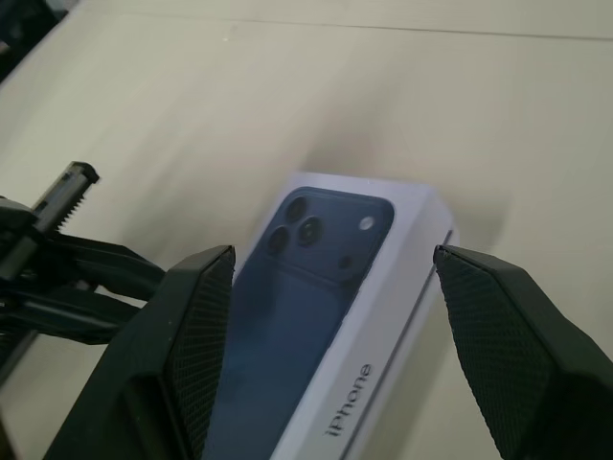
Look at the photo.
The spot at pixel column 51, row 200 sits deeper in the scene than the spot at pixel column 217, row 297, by 3.5 inches.
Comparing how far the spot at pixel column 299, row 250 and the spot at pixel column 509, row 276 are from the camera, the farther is the spot at pixel column 299, row 250.
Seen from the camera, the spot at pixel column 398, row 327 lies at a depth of 5.8 inches.
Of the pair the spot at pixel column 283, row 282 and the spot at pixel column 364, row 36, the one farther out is the spot at pixel column 364, row 36.
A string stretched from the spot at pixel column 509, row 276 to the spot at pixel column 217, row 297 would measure 2.4 inches.
